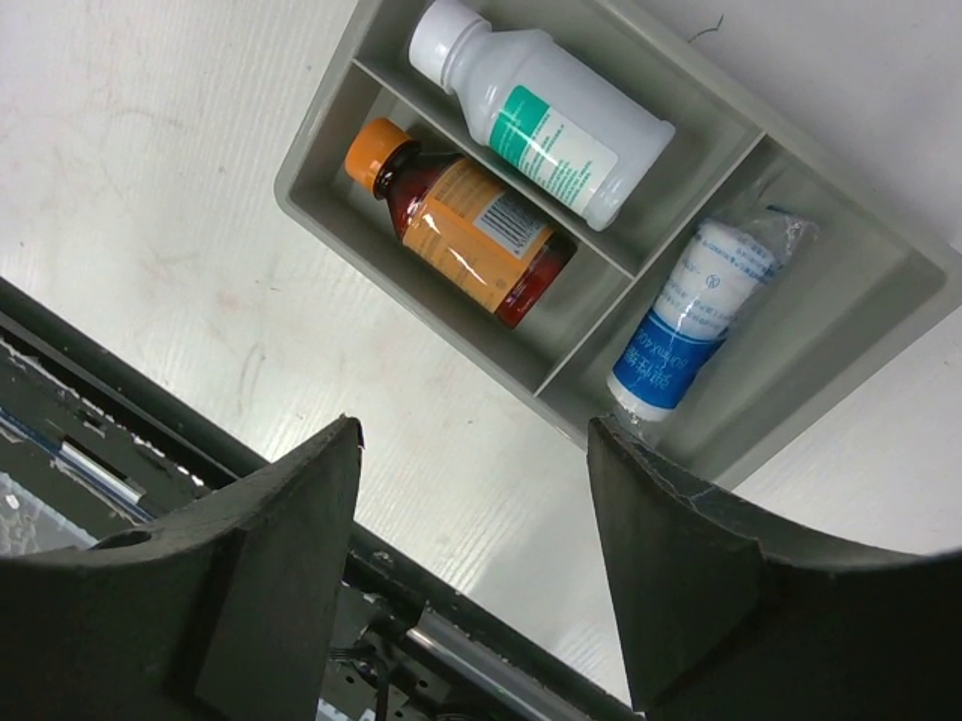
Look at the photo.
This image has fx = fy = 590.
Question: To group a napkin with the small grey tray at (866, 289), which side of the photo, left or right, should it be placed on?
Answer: right

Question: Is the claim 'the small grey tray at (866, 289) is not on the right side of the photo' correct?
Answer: no

